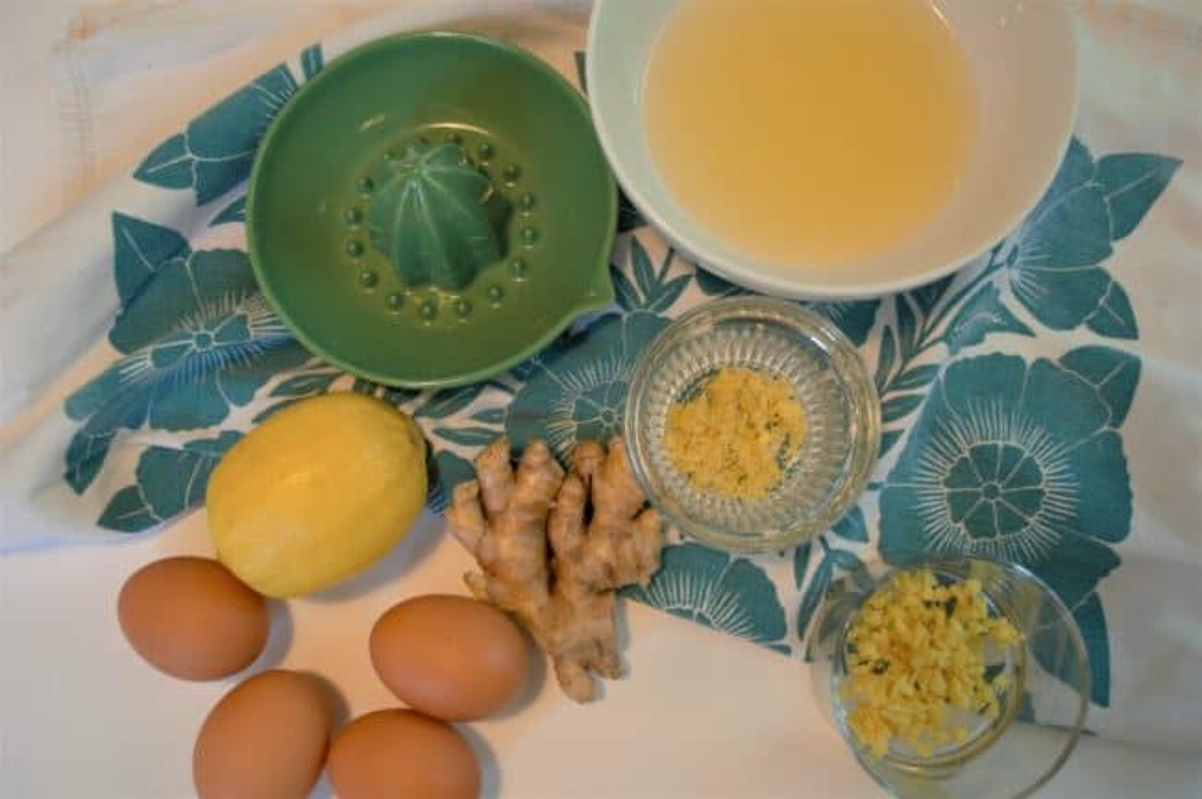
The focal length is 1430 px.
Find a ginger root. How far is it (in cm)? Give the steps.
Position in the image: (559, 548)
Opposite edges: (526, 448), (592, 696)
Size in the image = √((592 - 526)² + (696 - 448)²) = 257 px
Real size ≈ 9.1 cm
Distance = focal length × real size / size in the image = 1430 × 9.1 / 257 = 50.6 cm
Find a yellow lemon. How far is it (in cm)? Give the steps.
Position in the image: (317, 492)
Opposite edges: (219, 557), (417, 426)
Size in the image = √((417 - 219)² + (557 - 426)²) = 237 px
Real size ≈ 8.1 cm
Distance = focal length × real size / size in the image = 1430 × 8.1 / 237 = 48.9 cm
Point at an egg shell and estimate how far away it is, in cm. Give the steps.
Position in the image: (450, 657)
Opposite edges: (370, 639), (527, 676)
Size in the image = √((527 - 370)² + (676 - 639)²) = 161 px
Real size ≈ 5.6 cm
Distance = focal length × real size / size in the image = 1430 × 5.6 / 161 = 49.7 cm
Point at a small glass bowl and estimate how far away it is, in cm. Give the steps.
Position in the image: (816, 393)
Opposite edges: (685, 315), (831, 524)
Size in the image = √((831 - 685)² + (524 - 315)²) = 255 px
Real size ≈ 9.2 cm
Distance = focal length × real size / size in the image = 1430 × 9.2 / 255 = 51.6 cm
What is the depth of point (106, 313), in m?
0.534
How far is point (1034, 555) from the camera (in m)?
0.510
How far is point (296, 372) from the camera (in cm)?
53.1
